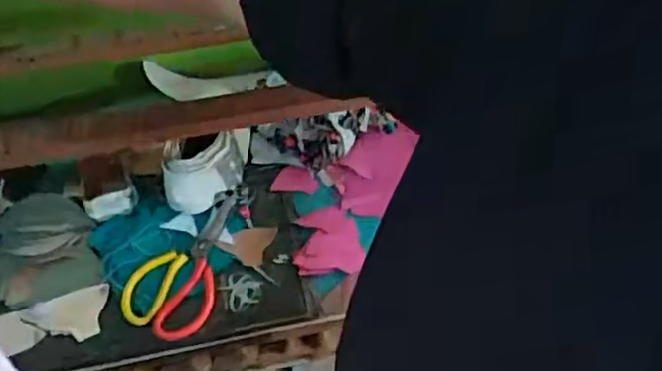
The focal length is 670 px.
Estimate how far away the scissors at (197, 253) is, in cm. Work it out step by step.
Edge pixels: (122, 295), (236, 201)
Actual size parallel to the image plane ≈ 18.6 cm
Apparent size = √((236 − 122)² + (295 − 201)²) = 148 px
Distance = focal length × actual size ÷ apparent size = 670 × 18.6 ÷ 148 = 84.2 cm
